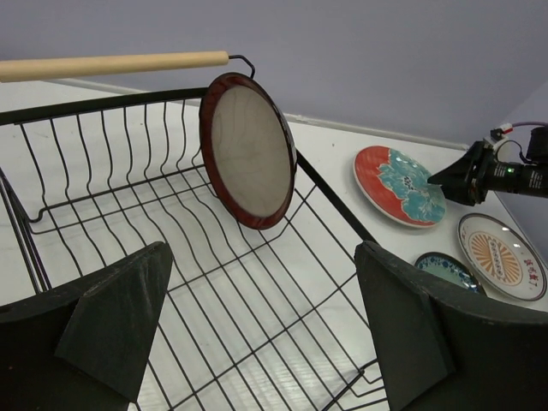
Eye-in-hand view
> Please report the offset of the wooden handle from the fingertips as a signed x, y, z triple in mm along the camera axes x right, y down, z forward.
(-228, -141, 147)
